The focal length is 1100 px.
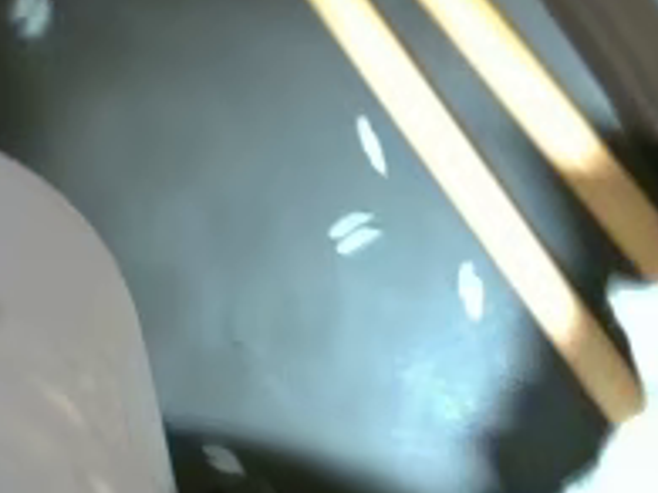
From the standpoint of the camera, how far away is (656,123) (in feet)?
0.546

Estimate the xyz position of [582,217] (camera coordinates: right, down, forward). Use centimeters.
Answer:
(3.7, -0.5, 17.0)

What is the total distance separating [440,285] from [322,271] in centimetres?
1.8

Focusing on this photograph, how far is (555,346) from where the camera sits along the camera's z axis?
0.583ft

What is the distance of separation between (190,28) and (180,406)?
0.060 meters

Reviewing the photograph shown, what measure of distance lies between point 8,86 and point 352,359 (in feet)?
0.223

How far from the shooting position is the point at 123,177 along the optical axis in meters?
0.163

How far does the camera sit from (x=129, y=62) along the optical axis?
0.158 meters

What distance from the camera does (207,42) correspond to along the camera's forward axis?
158 mm

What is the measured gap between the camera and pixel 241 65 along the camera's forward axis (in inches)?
6.29

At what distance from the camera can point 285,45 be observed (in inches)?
6.27

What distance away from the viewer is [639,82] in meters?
0.165

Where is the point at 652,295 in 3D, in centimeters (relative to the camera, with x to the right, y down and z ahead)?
(4.2, 0.6, 15.1)

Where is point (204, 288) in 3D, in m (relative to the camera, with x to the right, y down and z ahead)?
(-0.020, 0.006, 0.170)

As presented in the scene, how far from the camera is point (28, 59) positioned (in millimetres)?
156
